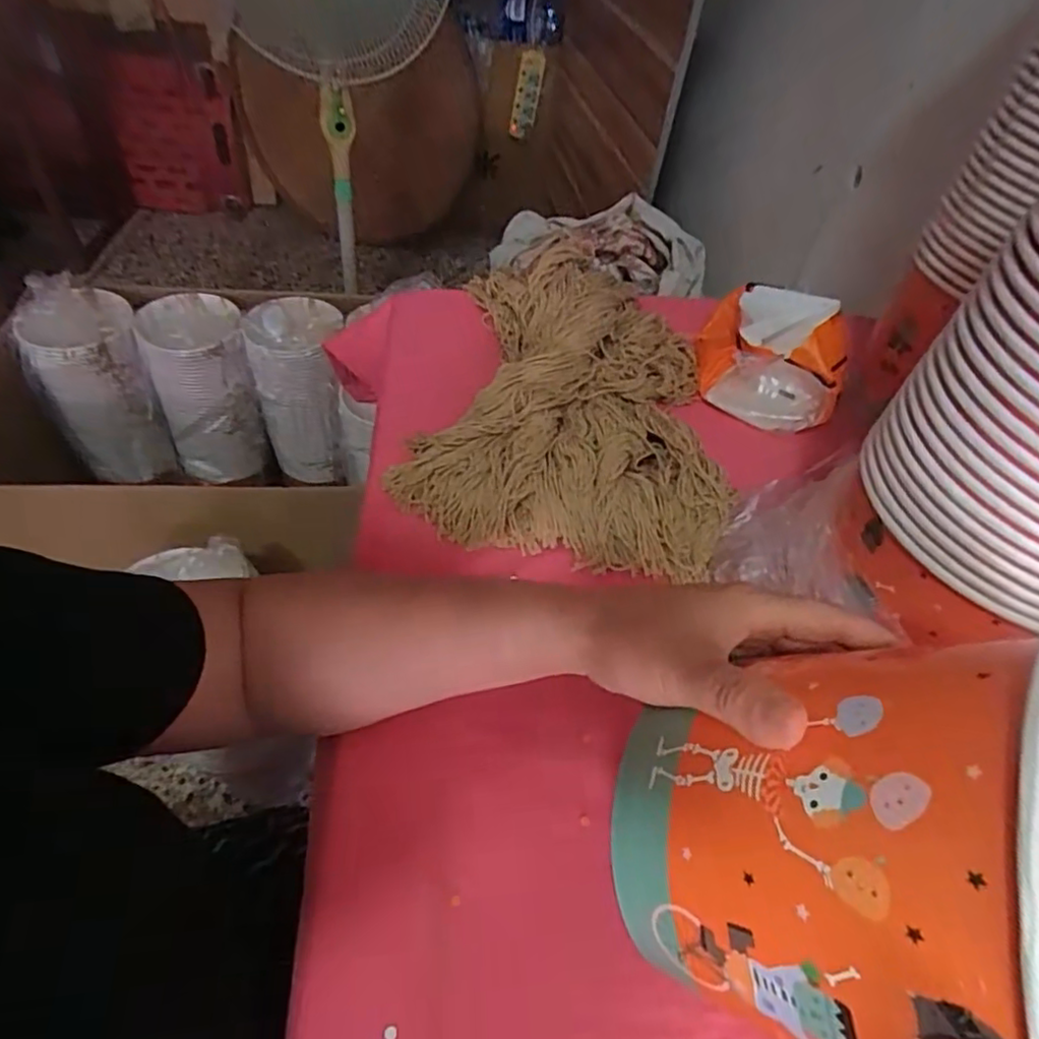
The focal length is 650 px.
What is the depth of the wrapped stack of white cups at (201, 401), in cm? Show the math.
Opposite edges: (181, 293), (221, 484)
True size ≈ 35.0 cm
Apparent size = √((221 - 181)² + (484 - 293)²) = 195 px
Depth = focal length · true size / apparent size = 650 · 35.0 / 195 = 116.7 cm
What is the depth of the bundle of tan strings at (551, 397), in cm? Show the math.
Opposite edges: (384, 485), (731, 487)
True size ≈ 28.4 cm
Apparent size = √((731 - 384)² + (487 - 485)²) = 347 px
Depth = focal length · true size / apparent size = 650 · 28.4 / 347 = 53.2 cm
